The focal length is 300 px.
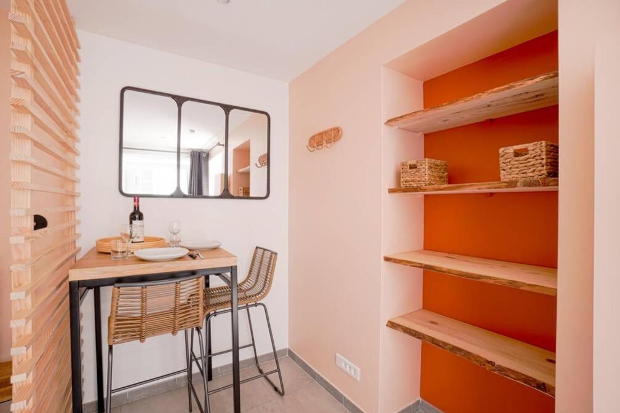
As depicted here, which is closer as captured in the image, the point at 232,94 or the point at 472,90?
the point at 472,90

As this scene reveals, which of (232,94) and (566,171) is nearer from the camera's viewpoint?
(566,171)

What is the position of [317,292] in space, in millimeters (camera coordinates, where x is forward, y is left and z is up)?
(2388, -62, -695)

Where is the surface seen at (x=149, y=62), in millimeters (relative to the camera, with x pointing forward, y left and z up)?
(2201, 1190, 1063)

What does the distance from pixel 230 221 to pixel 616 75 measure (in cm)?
232

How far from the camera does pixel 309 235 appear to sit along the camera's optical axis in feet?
8.19

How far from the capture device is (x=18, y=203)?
103cm

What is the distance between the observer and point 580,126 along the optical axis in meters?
1.02

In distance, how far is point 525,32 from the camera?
1427mm

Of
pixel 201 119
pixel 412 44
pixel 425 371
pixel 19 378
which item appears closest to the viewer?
pixel 19 378

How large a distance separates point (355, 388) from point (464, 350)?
2.88 ft

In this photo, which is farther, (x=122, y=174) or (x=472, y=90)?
(x=122, y=174)

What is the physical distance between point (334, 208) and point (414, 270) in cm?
70

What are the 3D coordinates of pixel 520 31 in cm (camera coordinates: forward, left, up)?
(142, -101, 84)

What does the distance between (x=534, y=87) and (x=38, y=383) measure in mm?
2283

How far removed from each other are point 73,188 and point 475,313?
2572 millimetres

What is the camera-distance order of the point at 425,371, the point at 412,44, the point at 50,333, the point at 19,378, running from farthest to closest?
the point at 425,371 → the point at 412,44 → the point at 50,333 → the point at 19,378

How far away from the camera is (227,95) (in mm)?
2510

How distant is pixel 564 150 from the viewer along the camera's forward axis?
106 centimetres

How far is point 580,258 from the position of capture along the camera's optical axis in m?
1.02

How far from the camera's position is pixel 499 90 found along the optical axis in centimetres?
124

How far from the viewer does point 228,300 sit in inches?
79.3

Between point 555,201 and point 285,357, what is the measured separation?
2.38 meters
